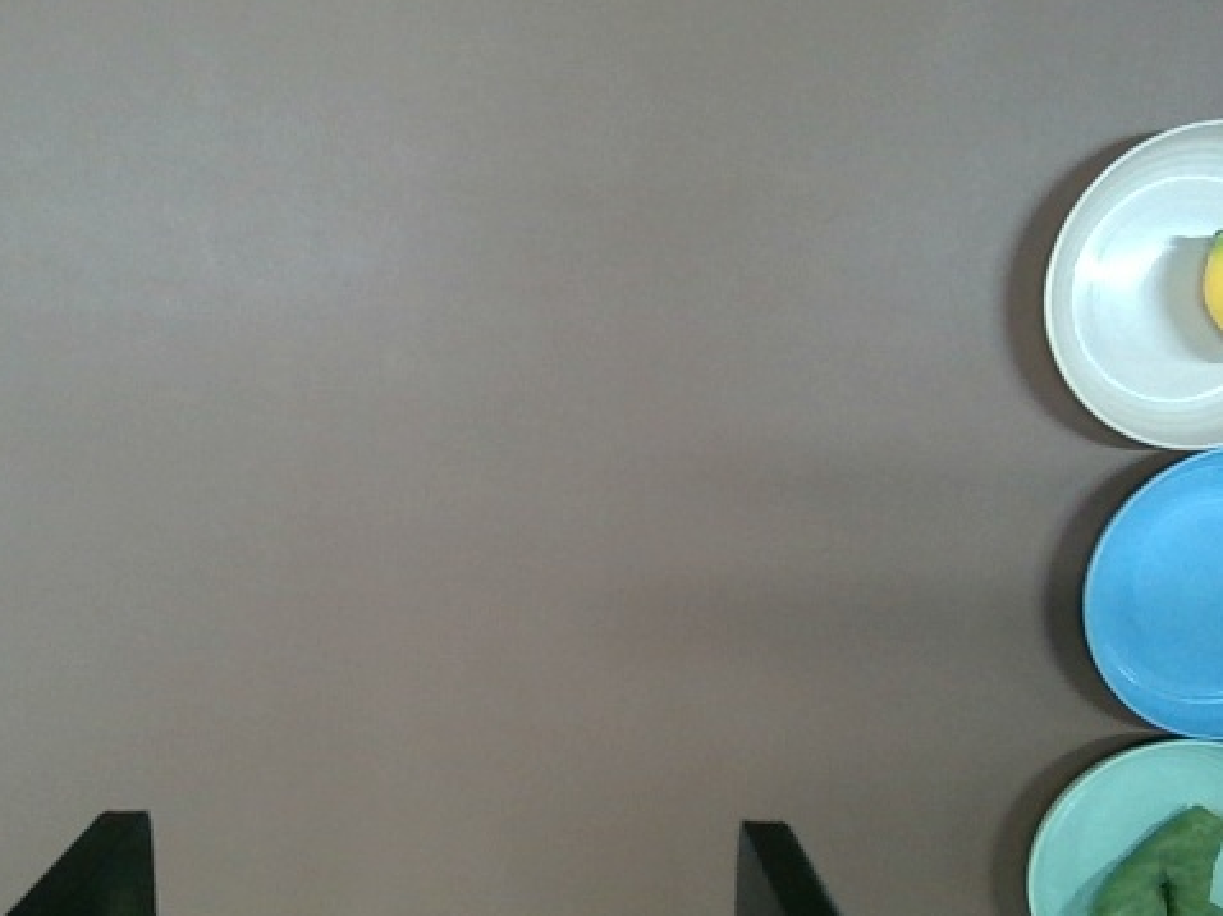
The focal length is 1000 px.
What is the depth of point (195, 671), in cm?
67.2
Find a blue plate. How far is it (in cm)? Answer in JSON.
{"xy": [1203, 574], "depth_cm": 64.4}
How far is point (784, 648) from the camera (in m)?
0.66
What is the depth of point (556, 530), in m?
0.65
